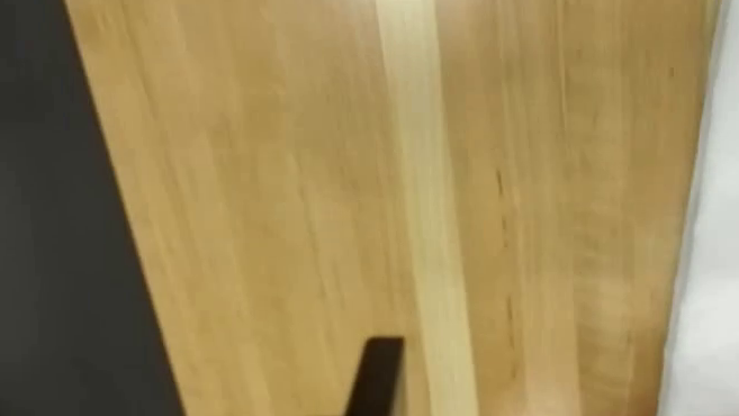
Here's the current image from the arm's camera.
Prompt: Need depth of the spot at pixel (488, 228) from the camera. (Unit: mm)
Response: 363 mm from the camera.

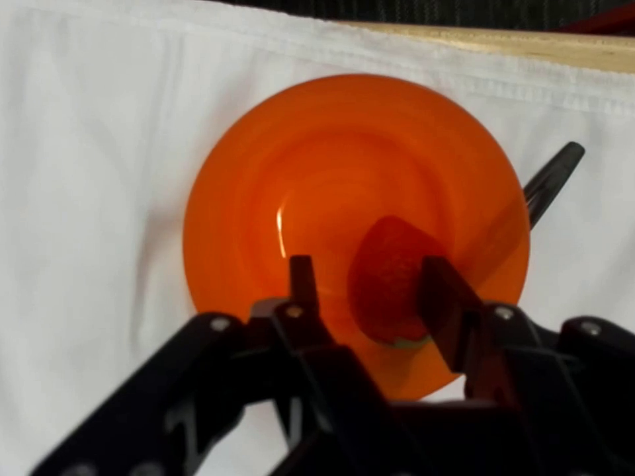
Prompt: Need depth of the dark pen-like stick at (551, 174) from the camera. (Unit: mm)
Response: 209 mm from the camera.

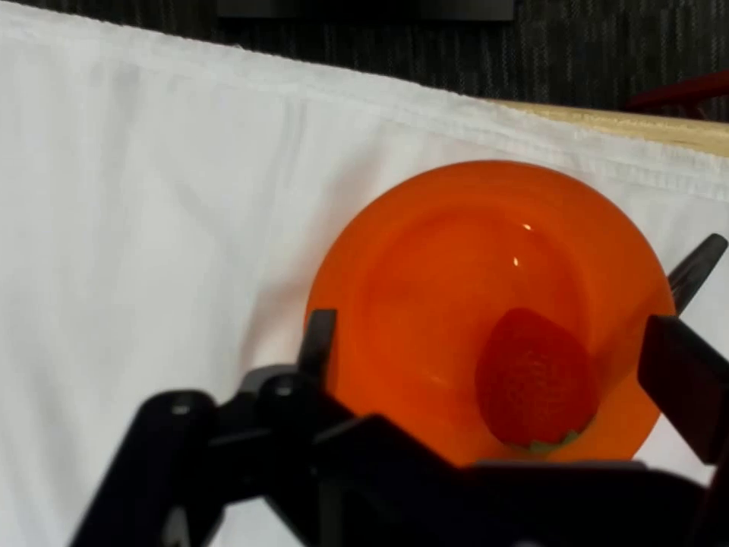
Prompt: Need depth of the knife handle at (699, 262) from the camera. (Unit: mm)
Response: 212 mm from the camera.

